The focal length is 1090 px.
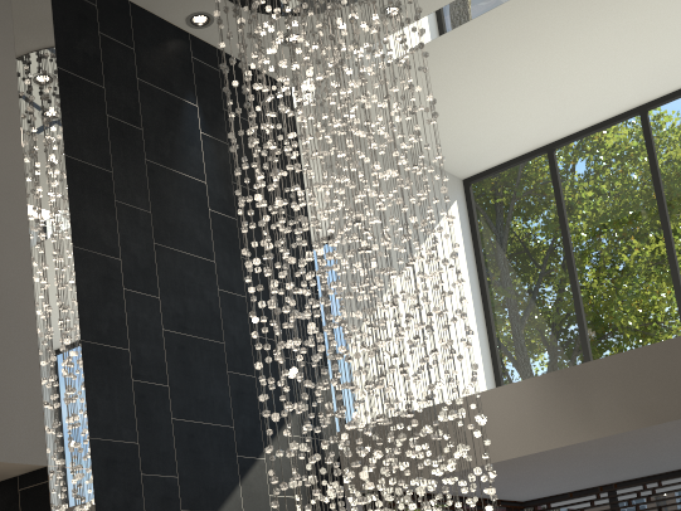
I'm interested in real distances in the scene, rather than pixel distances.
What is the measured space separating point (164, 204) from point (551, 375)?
273 centimetres

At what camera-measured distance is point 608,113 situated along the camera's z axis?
9837 millimetres

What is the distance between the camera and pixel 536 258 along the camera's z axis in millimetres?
10040

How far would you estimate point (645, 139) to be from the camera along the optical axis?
9671 mm

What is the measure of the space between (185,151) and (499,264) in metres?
3.92

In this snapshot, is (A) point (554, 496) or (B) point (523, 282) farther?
(B) point (523, 282)

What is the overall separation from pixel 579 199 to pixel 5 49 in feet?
17.8

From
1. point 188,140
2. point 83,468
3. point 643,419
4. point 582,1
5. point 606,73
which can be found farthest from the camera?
point 606,73

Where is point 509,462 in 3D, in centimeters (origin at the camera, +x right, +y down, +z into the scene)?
(115, 140, 731)

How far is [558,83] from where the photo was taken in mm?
9210

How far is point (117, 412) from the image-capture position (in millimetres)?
6027

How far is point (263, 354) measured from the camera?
7.30 metres

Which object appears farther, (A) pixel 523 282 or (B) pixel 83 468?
(A) pixel 523 282

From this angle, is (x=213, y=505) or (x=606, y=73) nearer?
(x=213, y=505)

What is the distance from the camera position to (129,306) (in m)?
6.39

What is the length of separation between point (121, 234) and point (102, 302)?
51 centimetres

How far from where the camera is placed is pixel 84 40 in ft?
22.5

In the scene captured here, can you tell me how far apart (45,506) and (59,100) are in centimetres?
242

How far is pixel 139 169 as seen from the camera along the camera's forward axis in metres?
6.88

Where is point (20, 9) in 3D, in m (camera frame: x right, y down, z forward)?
(-1.84, -1.38, 6.50)

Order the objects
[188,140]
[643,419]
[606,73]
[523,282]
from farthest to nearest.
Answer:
[523,282] → [606,73] → [188,140] → [643,419]

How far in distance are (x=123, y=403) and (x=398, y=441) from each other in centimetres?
157

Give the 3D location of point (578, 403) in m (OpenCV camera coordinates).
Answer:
(1.53, 0.95, 6.99)
